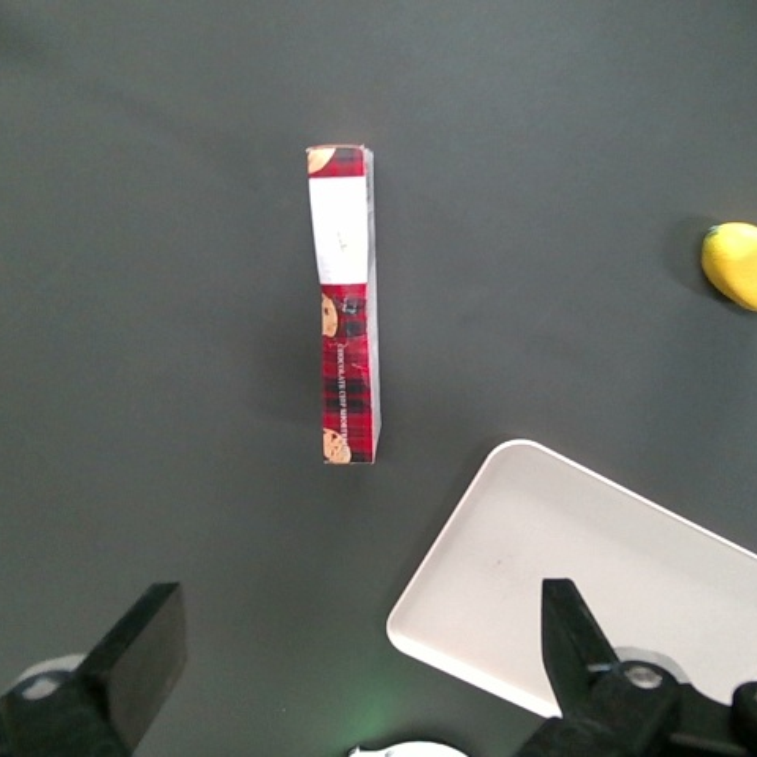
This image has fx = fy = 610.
[request] Which side of the photo is the lemon not on, left or right?
[reply] left
[request] If this image were split down the middle into two tiles, which tile would lack the lemon, left or right?
[reply] left
